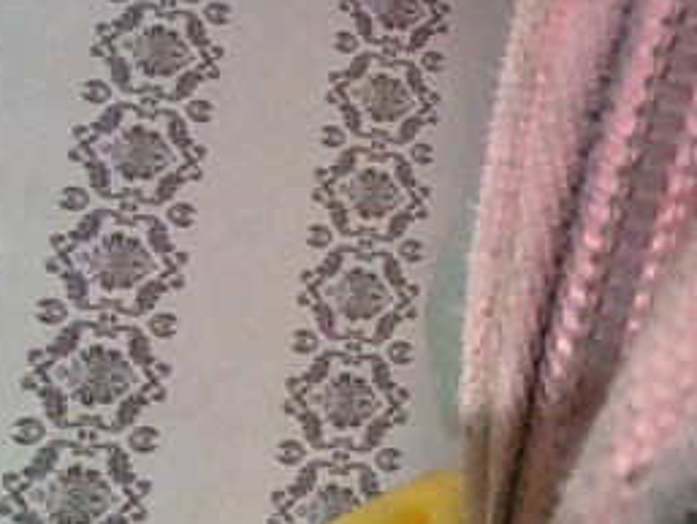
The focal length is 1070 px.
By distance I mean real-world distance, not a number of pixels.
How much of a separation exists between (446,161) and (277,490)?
0.211 meters

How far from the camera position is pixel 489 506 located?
0.077 meters

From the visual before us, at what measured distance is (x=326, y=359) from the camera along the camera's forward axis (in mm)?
618

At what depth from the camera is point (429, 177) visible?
25.52 inches

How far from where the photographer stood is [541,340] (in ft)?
0.243

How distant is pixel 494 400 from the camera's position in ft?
0.250

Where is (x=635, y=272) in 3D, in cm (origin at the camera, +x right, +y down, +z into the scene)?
(1.9, 0.1, 7.0)

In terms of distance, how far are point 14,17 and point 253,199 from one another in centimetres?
16.0

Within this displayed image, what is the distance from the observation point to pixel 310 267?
24.50 inches

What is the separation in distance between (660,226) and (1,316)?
1.790ft

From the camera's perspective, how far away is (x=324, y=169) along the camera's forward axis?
63.2 centimetres

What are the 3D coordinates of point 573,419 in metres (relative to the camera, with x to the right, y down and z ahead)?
(0.015, 0.010, 0.071)

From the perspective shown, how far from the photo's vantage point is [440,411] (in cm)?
62.9

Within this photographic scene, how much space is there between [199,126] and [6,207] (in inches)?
4.24

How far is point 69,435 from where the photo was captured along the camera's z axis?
579 millimetres

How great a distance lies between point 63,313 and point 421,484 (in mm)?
518

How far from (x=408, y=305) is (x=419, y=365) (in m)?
0.035

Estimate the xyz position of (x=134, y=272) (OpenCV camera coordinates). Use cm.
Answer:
(-11.2, 0.4, 59.8)
